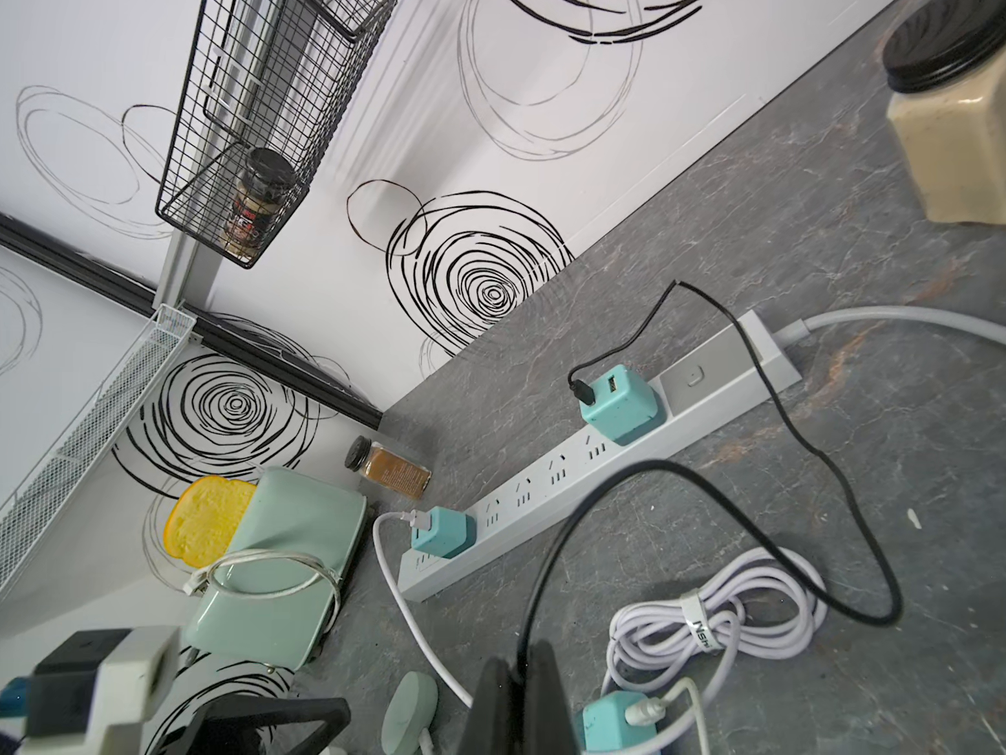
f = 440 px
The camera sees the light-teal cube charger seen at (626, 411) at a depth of 30.6 centimeters.
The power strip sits 30.0 centimeters from the camera.
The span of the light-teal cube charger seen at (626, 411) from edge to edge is 5.2 centimeters.
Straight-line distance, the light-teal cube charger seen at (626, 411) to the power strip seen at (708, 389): 5.7 centimeters.
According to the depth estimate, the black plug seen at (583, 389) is 30.6 centimeters from the camera.
